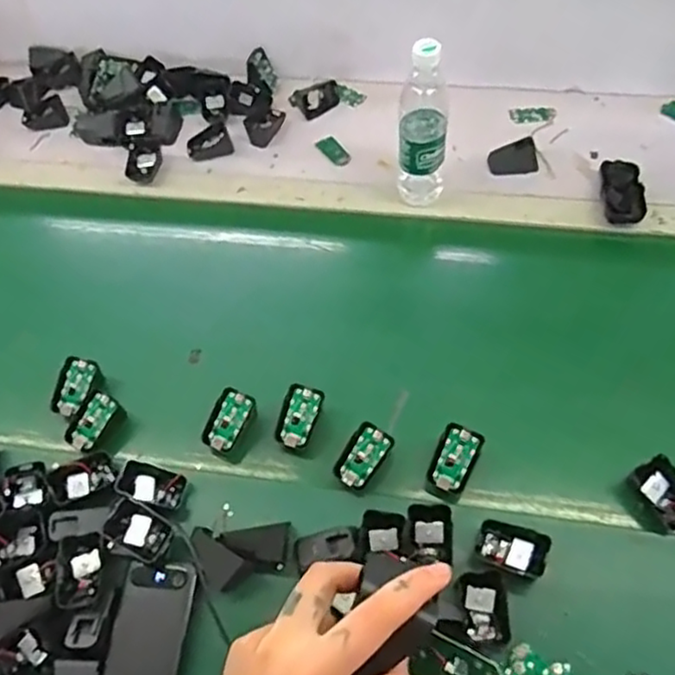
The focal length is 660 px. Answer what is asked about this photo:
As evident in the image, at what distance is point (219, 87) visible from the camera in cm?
107.2

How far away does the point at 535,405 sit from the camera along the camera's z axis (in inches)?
39.64

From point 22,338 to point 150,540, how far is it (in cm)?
43.9

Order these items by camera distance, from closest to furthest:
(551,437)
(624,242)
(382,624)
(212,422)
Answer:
(382,624) → (212,422) → (624,242) → (551,437)

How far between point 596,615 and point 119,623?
46.1 centimetres

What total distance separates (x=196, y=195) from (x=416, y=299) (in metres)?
0.370

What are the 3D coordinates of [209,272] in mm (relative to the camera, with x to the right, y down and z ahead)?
(-186, -94, 955)

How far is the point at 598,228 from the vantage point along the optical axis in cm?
89.2

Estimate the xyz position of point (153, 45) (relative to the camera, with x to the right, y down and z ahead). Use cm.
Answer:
(-30.9, -49.0, 110.5)

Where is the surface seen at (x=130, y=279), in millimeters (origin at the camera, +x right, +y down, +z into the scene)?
(-299, -84, 954)

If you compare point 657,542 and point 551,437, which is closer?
point 657,542

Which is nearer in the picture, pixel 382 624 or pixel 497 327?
pixel 382 624

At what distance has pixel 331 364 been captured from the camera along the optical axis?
1.071m

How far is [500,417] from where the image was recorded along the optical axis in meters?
1.035

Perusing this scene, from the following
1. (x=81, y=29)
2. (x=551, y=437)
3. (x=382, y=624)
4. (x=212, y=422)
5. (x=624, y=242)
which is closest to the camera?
(x=382, y=624)

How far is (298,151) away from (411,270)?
0.255 m

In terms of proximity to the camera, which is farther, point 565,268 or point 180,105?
point 180,105

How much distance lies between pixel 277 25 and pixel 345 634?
3.246ft

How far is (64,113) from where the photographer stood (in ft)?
3.555

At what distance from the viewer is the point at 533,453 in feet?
3.315

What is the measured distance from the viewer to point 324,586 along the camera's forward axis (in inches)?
13.50

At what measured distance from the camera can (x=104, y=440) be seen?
764mm

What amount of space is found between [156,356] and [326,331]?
264 mm
